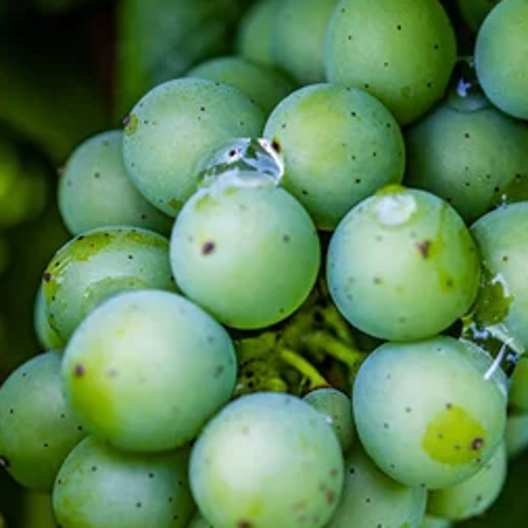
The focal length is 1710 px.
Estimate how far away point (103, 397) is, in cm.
14.4
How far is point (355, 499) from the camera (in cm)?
15.6
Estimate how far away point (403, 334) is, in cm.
15.2
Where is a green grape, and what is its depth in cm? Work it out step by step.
Pixel: (149, 370)
Endpoints: (67, 387), (234, 351)
Size in pixels = √((234 - 67)² + (387 - 351)²) = 171 px
True size ≈ 1.4 cm
Distance = focal length × true size / size in pixels = 1710 × 1.4 / 171 = 14.0 cm
